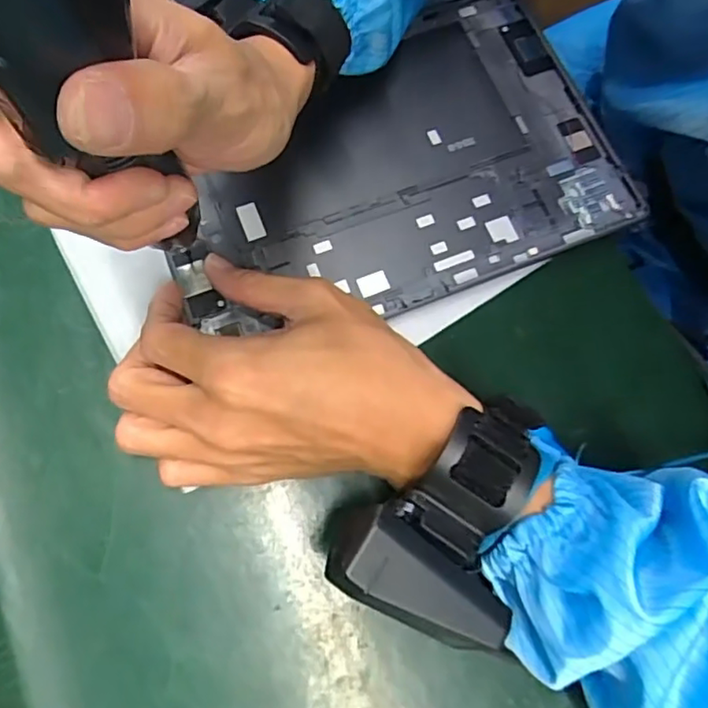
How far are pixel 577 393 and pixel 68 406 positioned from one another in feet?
0.839

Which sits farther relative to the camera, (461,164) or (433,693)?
(461,164)

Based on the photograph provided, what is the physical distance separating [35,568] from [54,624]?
0.024 metres

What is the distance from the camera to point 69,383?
289mm

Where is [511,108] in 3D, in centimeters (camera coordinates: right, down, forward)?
(9.3, -14.7, 34.7)

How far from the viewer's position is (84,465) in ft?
0.938

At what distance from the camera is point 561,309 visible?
336 mm

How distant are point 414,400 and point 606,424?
5.05 inches

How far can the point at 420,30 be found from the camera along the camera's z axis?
1.127ft

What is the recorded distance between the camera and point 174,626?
28.1cm

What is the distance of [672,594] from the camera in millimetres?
231

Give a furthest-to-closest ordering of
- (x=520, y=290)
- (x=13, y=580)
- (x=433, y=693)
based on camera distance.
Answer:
1. (x=520, y=290)
2. (x=433, y=693)
3. (x=13, y=580)

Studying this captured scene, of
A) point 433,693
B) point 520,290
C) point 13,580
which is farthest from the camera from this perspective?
point 520,290

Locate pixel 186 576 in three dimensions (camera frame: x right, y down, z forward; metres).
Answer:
(-0.076, 0.095, 0.284)

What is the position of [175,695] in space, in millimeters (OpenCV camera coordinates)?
(-77, 139, 278)

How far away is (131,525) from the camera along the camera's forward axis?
0.930 feet

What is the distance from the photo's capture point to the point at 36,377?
0.286 metres

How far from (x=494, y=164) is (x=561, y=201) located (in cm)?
4.2

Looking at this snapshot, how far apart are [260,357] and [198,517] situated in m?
0.095

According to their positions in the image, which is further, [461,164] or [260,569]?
[461,164]

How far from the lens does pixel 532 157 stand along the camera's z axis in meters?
0.342

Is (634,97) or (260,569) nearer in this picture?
(260,569)

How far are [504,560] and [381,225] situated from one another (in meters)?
0.165
